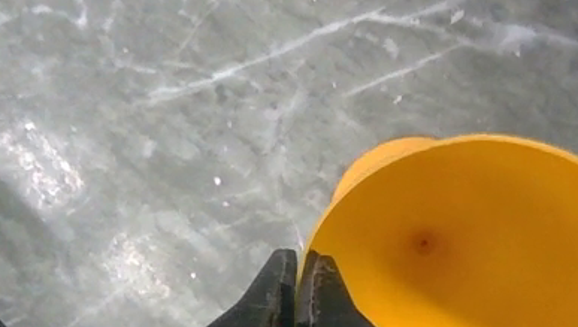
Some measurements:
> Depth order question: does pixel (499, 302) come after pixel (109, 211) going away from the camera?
no
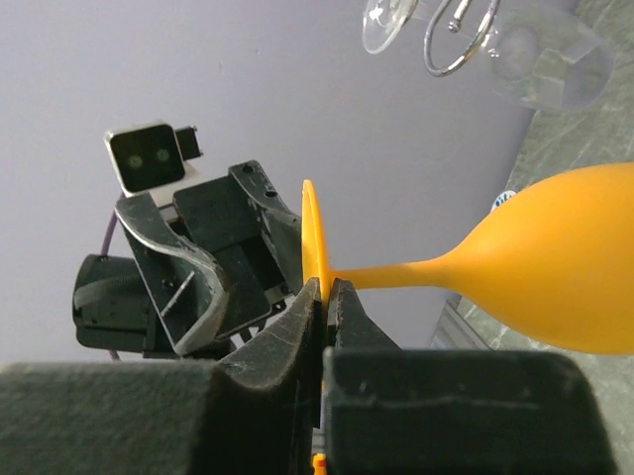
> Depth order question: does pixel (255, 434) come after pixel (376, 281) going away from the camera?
no
